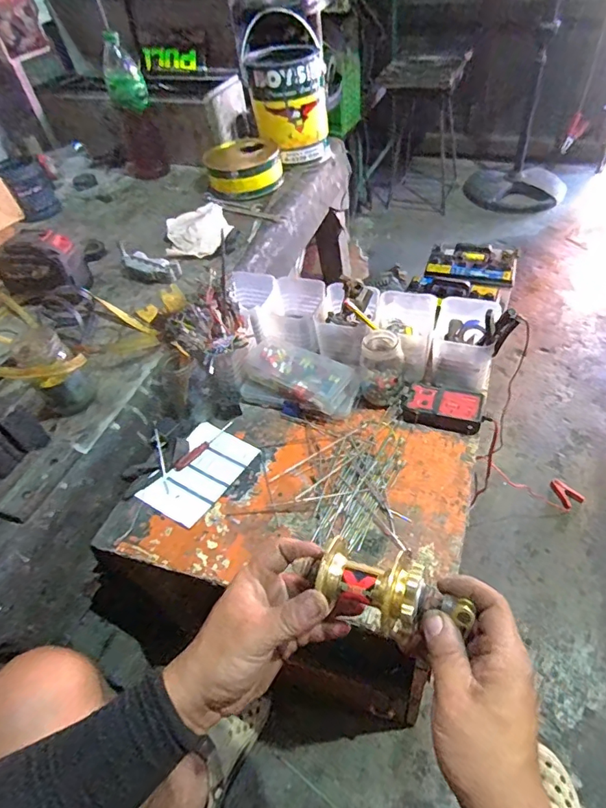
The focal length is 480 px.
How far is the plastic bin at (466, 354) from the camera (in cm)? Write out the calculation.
Edges: (471, 299), (455, 389)
True size ≈ 13.6 cm
Apparent size = sqrt((471 - 455)^2 + (389 - 299)^2) = 91 px
Depth = focal length * true size / apparent size = 480 * 13.6 / 91 = 71.7 cm
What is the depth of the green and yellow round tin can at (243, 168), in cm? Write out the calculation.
Edges: (204, 166), (283, 166)
True size ≈ 17.3 cm
Apparent size = 283 - 204 = 79 px
Depth = focal length * true size / apparent size = 480 * 17.3 / 79 = 105.1 cm
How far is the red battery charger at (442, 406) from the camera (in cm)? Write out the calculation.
Edges: (401, 403), (482, 416)
True size ≈ 11.7 cm
Apparent size = sqrt((482 - 401)^2 + (416 - 403)^2) = 82 px
Depth = focal length * true size / apparent size = 480 * 11.7 / 82 = 68.5 cm
